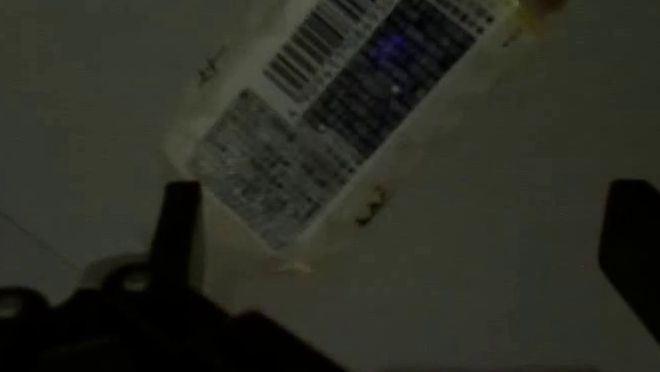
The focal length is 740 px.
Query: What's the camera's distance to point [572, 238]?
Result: approx. 375 mm
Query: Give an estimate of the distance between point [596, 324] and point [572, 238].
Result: approx. 44 mm
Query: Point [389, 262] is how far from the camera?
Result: approx. 396 mm
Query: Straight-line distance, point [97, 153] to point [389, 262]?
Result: approx. 174 mm
